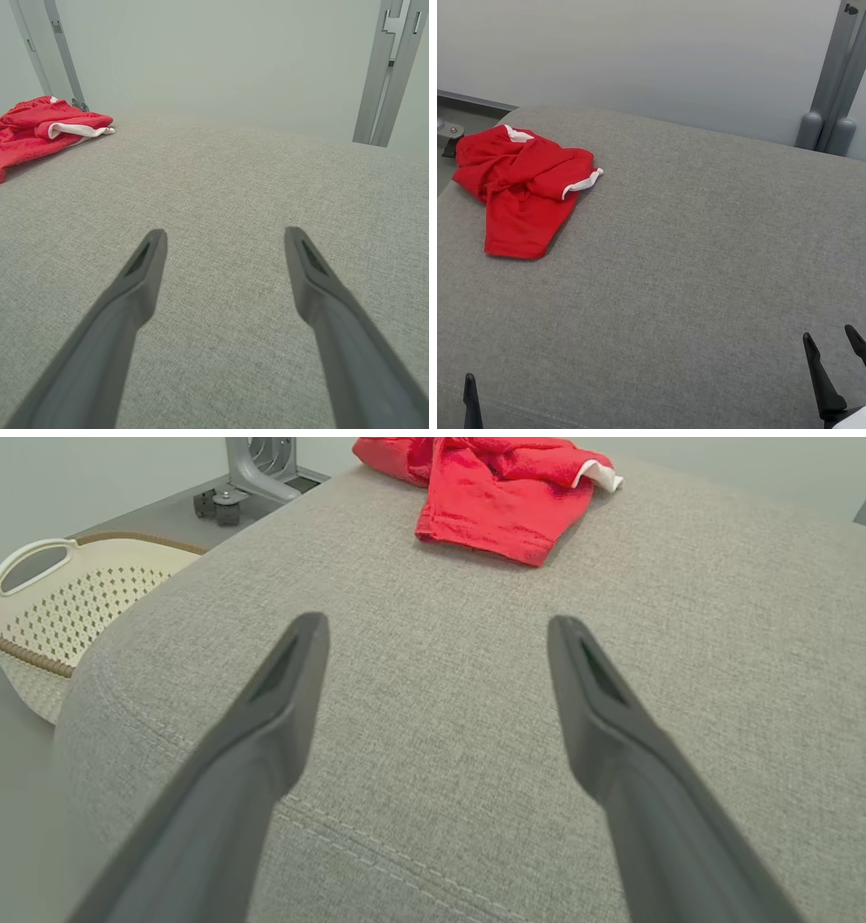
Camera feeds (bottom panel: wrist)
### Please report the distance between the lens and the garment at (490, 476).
35.7 centimetres or so.

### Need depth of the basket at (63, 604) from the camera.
Close to 67.2 centimetres.

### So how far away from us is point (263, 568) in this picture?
31.4 centimetres.

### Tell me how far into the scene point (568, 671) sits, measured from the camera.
Roughly 9.5 centimetres.

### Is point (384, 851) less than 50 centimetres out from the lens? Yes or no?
yes

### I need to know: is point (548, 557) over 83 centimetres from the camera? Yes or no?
no

